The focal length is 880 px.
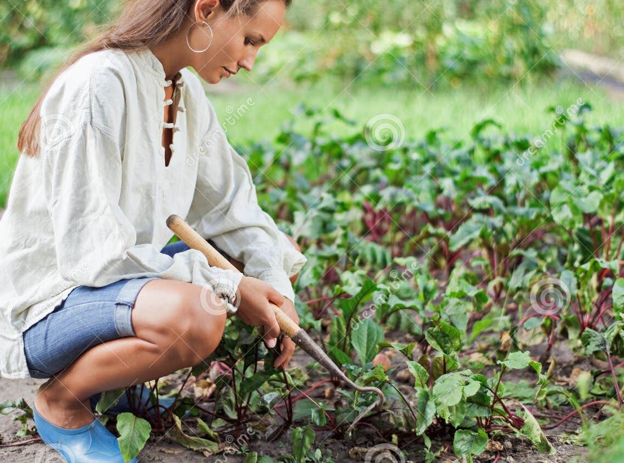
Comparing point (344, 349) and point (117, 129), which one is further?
point (344, 349)

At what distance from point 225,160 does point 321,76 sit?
4.76m

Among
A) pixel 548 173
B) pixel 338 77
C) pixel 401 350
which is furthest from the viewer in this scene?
pixel 338 77

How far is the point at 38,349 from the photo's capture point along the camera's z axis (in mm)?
1878

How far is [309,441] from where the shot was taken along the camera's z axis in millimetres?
1946

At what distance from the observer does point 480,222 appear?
2.78m

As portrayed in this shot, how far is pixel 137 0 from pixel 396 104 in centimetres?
378

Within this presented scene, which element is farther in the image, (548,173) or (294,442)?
(548,173)

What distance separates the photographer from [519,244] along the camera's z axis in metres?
2.87

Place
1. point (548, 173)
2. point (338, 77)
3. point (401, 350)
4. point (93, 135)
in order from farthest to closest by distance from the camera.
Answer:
point (338, 77), point (548, 173), point (401, 350), point (93, 135)

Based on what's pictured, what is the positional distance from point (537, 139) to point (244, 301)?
2.19 meters

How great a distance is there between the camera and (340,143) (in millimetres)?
3490

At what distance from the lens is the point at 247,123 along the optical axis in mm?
5091

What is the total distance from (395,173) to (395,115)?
1.99m

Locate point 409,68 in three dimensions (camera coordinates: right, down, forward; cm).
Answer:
(71, -119, 644)

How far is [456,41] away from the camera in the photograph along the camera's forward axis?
6353 millimetres

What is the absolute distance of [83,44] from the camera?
6.64 feet

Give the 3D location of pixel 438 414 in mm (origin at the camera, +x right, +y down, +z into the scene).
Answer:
(275, 399, 1931)

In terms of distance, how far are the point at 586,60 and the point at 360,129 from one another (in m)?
3.14

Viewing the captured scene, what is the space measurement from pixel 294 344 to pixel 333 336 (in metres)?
0.20

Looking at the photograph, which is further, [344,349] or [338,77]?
[338,77]

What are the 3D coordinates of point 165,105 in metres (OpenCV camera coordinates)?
(-0.35, -0.30, 2.09)

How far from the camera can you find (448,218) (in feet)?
10.1
